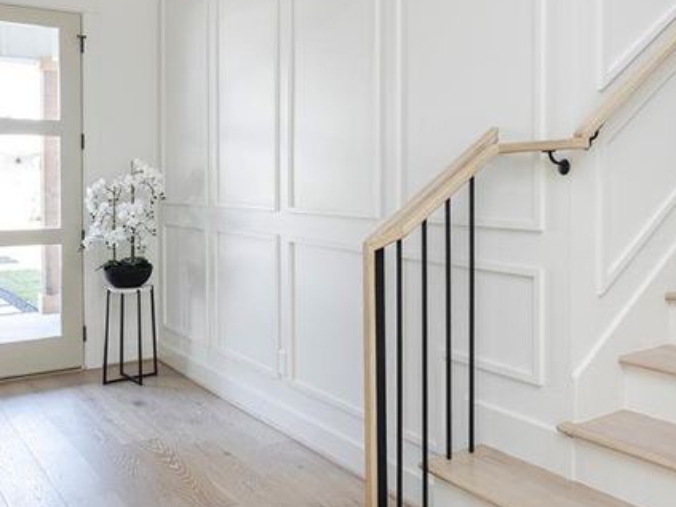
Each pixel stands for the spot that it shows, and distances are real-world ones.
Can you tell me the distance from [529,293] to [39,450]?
2460mm

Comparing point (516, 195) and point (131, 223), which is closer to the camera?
point (516, 195)

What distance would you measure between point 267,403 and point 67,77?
2.49 m

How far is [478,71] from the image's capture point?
8.13 feet

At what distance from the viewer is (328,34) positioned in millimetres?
3332

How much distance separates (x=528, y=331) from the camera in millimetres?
2329

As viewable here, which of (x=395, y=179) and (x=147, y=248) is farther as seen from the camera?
(x=147, y=248)

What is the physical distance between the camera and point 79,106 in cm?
498

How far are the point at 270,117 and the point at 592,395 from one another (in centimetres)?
227

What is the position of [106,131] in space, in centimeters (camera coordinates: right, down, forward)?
(-145, -78, 506)

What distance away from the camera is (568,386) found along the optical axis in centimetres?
219

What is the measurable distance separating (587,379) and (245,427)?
2104 millimetres

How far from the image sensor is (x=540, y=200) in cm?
225

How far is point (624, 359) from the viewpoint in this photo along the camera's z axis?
223cm

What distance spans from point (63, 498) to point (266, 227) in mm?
1482

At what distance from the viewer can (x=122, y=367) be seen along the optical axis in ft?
15.8

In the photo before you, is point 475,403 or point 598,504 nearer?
point 598,504

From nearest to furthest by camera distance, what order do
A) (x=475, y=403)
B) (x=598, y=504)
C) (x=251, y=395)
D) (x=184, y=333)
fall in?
(x=598, y=504)
(x=475, y=403)
(x=251, y=395)
(x=184, y=333)

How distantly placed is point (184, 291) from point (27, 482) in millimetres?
1766

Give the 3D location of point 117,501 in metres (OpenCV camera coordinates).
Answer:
(-0.81, 0.92, 3.09)

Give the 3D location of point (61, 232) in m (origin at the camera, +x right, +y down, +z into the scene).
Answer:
(-1.68, -0.14, 5.00)

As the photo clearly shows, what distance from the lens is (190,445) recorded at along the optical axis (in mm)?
3663

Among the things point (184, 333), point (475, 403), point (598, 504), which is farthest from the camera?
point (184, 333)
